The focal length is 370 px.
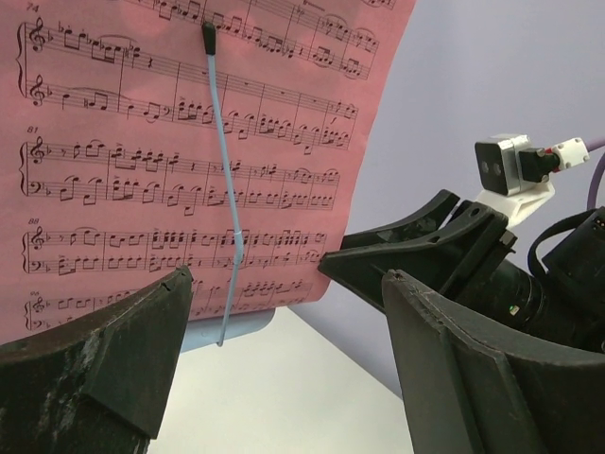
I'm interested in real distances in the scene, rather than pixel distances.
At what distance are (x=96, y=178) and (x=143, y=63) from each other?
0.058 m

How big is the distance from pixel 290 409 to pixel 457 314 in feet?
2.391

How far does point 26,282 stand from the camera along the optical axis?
18.2 cm

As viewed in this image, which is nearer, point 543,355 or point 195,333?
point 543,355

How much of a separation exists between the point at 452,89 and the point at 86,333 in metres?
0.708

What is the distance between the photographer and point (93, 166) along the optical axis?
0.566 ft

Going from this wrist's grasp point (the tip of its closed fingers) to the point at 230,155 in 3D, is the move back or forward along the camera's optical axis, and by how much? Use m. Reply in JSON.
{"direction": "forward", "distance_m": 0.056}

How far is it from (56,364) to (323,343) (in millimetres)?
896

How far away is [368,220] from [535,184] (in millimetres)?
555

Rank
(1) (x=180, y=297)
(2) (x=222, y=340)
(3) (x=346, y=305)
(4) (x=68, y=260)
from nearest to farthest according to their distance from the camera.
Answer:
(1) (x=180, y=297)
(4) (x=68, y=260)
(2) (x=222, y=340)
(3) (x=346, y=305)

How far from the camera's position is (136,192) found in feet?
0.619

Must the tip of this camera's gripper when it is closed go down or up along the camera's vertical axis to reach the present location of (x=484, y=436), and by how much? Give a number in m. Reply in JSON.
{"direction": "down", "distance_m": 0.021}

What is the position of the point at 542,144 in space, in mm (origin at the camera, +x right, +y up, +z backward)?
(388, 143, -600)

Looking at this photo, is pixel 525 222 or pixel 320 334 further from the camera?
pixel 320 334

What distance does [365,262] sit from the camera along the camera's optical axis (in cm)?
26.0

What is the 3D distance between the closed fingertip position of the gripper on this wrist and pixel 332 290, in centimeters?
80.5

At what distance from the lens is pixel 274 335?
892 mm

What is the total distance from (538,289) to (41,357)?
0.993 feet

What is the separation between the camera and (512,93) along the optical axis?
23.83 inches

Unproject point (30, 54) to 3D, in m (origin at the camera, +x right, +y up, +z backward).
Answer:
(-0.106, 0.068, -0.141)

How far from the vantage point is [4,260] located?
17.1 cm

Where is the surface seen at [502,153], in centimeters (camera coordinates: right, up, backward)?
(13.8, 5.5, -25.8)

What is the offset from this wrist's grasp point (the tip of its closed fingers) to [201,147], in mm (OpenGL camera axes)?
(-48, 63, -46)

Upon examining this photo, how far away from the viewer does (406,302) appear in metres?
0.118

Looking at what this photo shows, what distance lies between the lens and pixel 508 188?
0.860ft

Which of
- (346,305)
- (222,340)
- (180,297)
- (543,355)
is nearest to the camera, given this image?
(543,355)

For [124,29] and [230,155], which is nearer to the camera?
[124,29]
